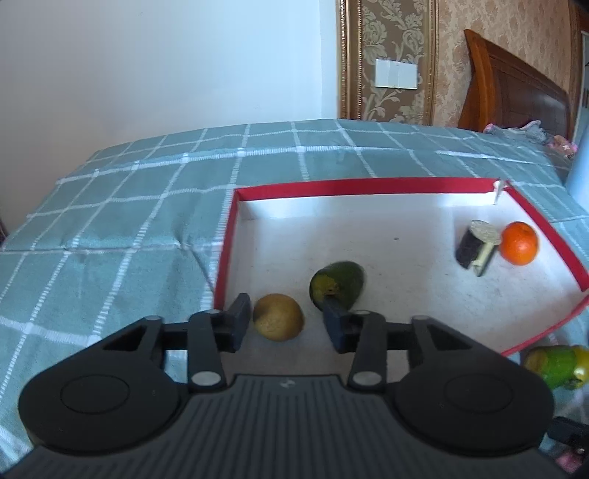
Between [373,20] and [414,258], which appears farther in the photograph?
[373,20]

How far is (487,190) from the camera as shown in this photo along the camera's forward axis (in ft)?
0.860

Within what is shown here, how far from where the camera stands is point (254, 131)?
0.490 meters

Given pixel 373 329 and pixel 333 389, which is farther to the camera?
pixel 373 329

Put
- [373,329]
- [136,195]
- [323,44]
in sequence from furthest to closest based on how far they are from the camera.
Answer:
[323,44], [136,195], [373,329]

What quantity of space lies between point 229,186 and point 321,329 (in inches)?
8.40

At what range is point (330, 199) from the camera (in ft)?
0.839

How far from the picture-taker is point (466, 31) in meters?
0.690

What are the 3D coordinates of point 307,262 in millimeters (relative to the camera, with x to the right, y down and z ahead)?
(16, 23, 212)

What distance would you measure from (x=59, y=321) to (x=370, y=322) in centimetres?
23.6

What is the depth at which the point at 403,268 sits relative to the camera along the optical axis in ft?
0.662

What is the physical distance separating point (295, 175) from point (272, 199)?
9.7cm

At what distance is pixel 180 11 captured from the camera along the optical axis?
0.497 m

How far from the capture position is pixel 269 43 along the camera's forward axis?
627mm

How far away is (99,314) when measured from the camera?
0.174 metres

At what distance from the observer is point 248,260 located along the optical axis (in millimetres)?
217

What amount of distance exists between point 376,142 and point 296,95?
1.382ft

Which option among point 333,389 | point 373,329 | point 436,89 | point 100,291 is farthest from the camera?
point 436,89

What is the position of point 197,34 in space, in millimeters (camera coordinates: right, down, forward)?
(-236, -521, 552)

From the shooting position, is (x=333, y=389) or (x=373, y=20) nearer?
(x=333, y=389)

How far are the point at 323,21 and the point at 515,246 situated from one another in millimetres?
759

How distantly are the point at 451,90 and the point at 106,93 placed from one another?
120.0cm

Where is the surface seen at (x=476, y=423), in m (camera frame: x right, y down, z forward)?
(0.040, 0.040, 0.036)
